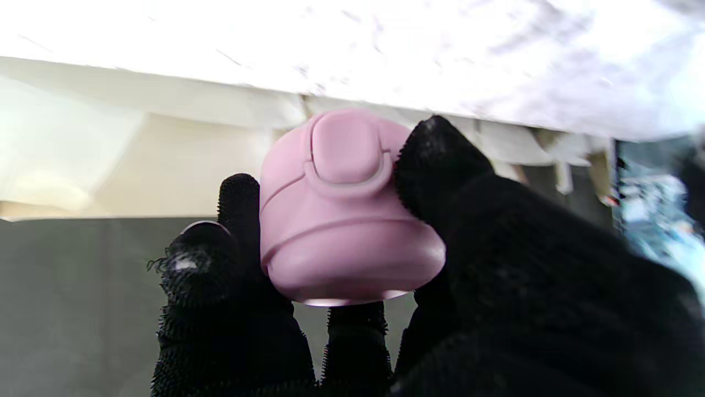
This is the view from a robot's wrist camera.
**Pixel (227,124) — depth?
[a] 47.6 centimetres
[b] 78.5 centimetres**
a

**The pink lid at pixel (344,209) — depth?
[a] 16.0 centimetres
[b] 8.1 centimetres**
b

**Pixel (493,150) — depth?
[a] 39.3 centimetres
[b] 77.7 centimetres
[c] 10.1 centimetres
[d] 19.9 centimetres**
b

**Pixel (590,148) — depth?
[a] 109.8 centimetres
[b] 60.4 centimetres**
a

